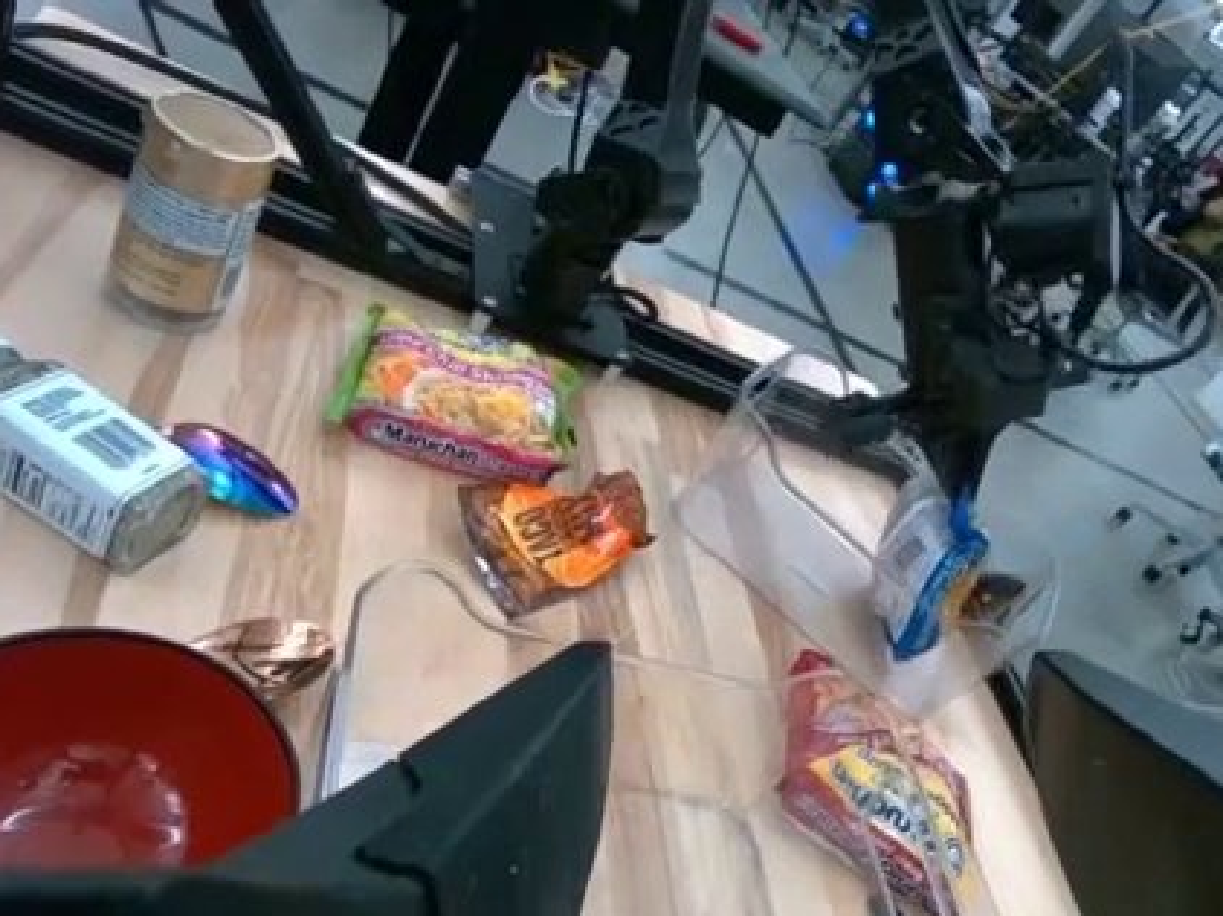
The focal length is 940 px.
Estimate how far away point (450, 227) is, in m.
0.73
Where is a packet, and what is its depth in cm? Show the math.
Position in the image: (450, 392)
Edges: (345, 365), (573, 432)
Apparent size = √((573 - 345)² + (432 - 365)²) = 238 px
Physical size ≈ 13.7 cm
Depth = focal length · physical size / apparent size = 940 · 13.7 / 238 = 54.1 cm
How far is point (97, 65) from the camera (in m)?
0.61
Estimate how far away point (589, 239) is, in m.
0.65
